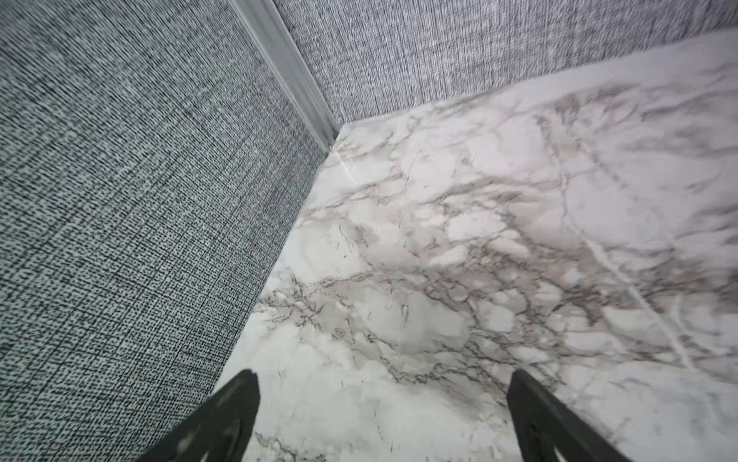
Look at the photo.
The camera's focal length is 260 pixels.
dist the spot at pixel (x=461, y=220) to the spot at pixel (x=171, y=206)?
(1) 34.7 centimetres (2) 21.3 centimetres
1
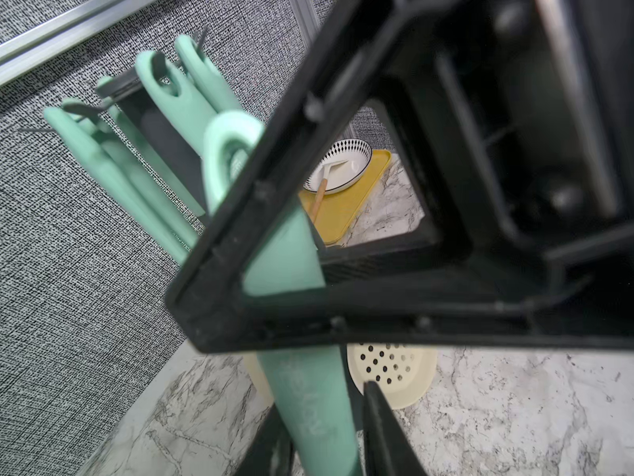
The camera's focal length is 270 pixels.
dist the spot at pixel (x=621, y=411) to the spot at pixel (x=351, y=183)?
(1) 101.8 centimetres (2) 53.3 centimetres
2
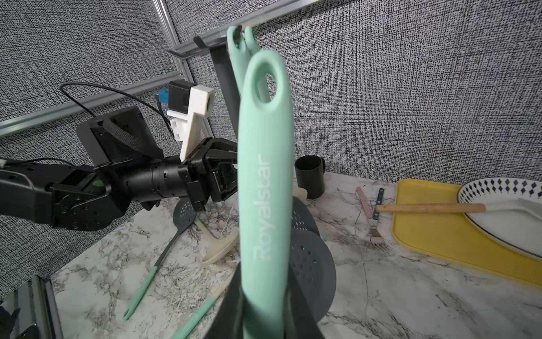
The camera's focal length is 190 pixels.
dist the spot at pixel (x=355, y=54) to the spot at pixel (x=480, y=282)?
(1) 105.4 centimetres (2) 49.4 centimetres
2
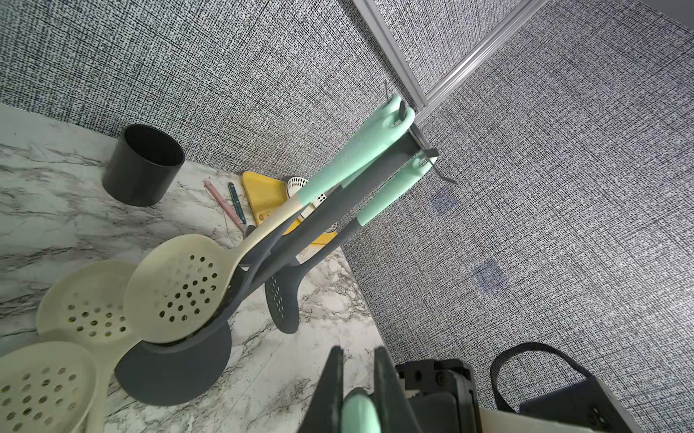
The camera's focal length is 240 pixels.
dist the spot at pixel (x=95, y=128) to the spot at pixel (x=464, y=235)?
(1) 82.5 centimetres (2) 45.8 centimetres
1
